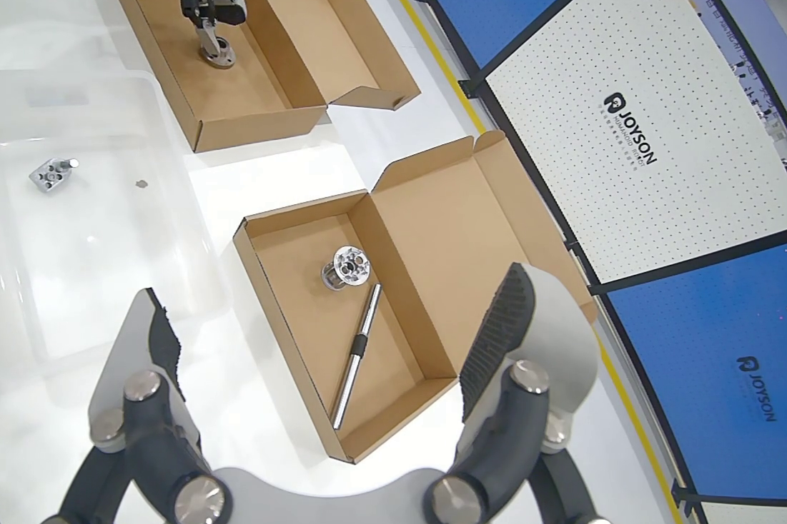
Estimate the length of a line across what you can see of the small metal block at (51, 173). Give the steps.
Actual size ≈ 4.6 cm
Opposite edges: (36, 186), (71, 158)
Size in pixels = √((71 - 36)² + (186 - 158)²) = 45 px
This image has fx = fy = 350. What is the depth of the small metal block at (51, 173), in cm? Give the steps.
Distance = focal length · actual size / size in pixels = 350 · 4.6 / 45 = 35.8 cm
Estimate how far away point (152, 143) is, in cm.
44.6
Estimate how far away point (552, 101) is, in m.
1.638
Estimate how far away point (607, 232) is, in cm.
168.7
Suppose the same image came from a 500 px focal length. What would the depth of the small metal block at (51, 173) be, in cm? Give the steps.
Distance = focal length · actual size / size in pixels = 500 · 4.6 / 45 = 51.1 cm
